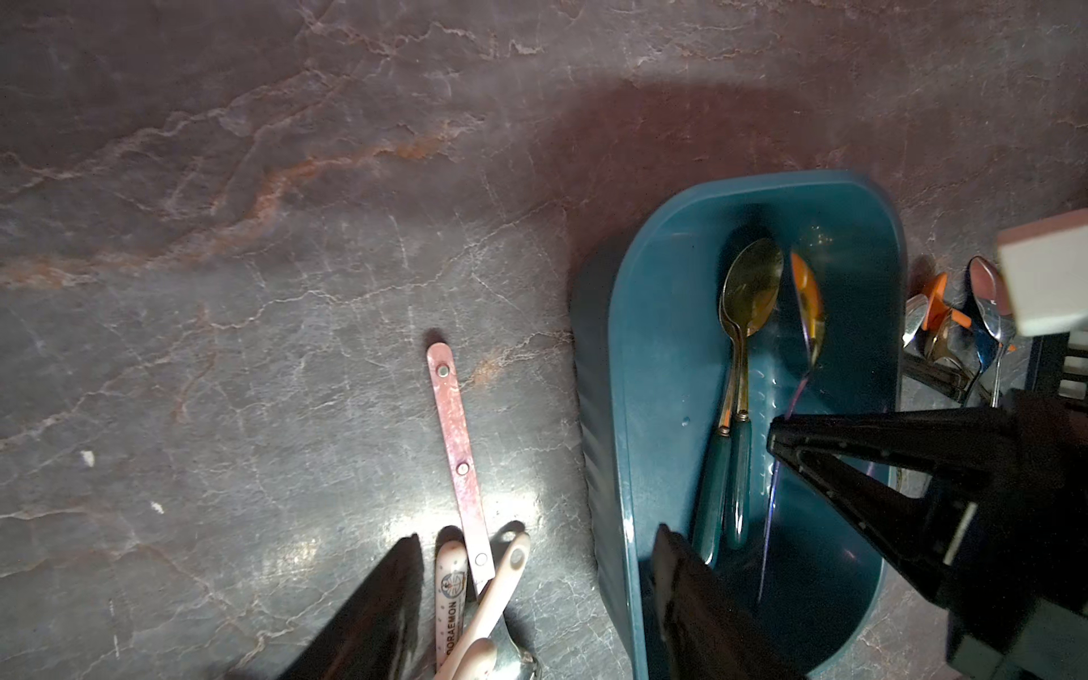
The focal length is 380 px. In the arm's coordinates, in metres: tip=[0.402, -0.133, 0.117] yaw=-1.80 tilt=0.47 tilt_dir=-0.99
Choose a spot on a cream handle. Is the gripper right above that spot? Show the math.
Cream handle: at (511, 568)
Spot straight below the gripper: (471, 417)
Offset right in the image ≈ 0.016 m
Offset up in the image ≈ -0.074 m
Image right, in the arm's axes = (cos(yaw), sin(yaw)) = (cos(-1.80), sin(-1.80)) = (-0.227, -0.974)
Image up, in the arm's axes = (-sin(yaw), cos(yaw)) = (0.974, -0.227)
Move = offset right × image right + offset up × image up = 0.016 × (-0.227, -0.974) + (-0.074) × (0.974, -0.227) = (-0.076, 0.001) m
Target = tip + move = (0.402, -0.133) + (-0.076, 0.001) = (0.326, -0.132) m
Length of the move = √((-0.076)² + 0.001²) = 0.076 m
Lined up (within 0.02 m)? 0.076 ≥ 0.02, so no
